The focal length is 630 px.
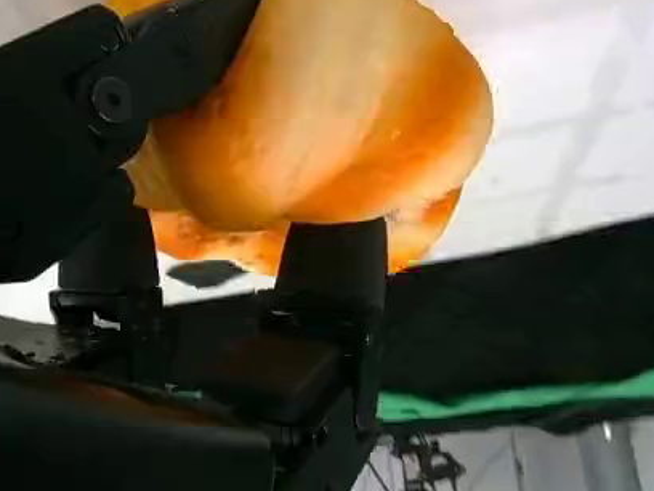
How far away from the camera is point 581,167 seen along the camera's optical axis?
1.093 ft

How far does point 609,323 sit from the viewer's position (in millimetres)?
732

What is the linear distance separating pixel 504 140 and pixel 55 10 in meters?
0.197

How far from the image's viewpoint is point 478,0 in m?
0.191

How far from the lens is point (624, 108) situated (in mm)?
274

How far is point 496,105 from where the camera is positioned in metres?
0.256

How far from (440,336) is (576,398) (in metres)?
0.194

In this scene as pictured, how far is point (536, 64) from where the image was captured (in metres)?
0.231

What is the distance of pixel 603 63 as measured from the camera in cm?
23.6

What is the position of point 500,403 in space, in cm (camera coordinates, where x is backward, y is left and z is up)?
(-76.0, -20.8, -19.0)

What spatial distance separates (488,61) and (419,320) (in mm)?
566

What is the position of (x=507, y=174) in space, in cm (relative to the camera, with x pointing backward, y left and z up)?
(-33.1, -9.2, 3.6)

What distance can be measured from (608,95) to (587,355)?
0.540 meters

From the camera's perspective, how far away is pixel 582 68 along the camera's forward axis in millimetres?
238

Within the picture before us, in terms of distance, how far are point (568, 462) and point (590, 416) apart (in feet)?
2.785

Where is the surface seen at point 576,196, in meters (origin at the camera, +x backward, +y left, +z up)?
(-0.377, -0.144, 0.028)

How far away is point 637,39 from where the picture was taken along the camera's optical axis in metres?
0.223
